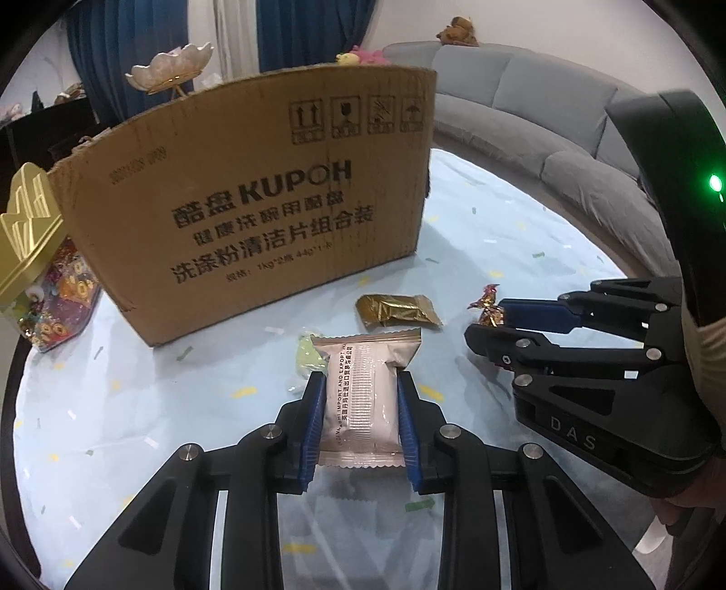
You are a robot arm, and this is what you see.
Looking through the camera, the surface at 472,386 is about 153 mm away.
Along the camera's viewing axis, the pale pink packet @ 363,400 is 101 mm out.
The distance from the surface at 472,386 to the pale pink packet @ 363,400 is 85 mm.
From the viewpoint of this photo, the surface at 511,179 is 821 mm away.
Between the surface at 575,182 and the surface at 571,472, the one closer to the camera is the surface at 571,472.
From the viewpoint of this photo, the surface at 569,265 is 225 mm away.
The surface at 423,355 appears at a camera distance of 169 mm.
